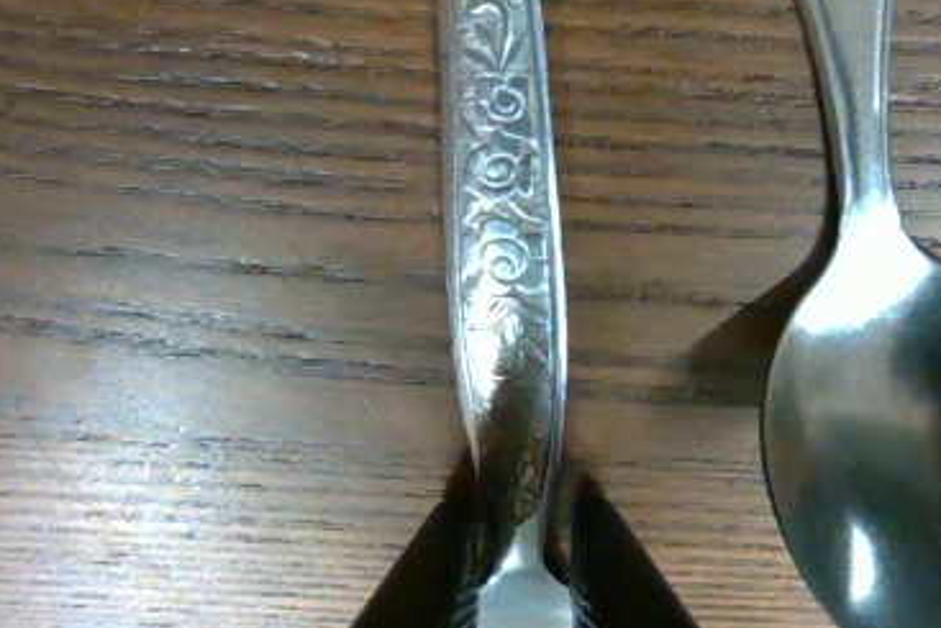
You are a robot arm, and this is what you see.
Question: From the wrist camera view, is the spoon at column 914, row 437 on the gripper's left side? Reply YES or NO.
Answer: NO

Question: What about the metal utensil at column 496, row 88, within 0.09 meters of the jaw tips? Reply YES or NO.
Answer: YES

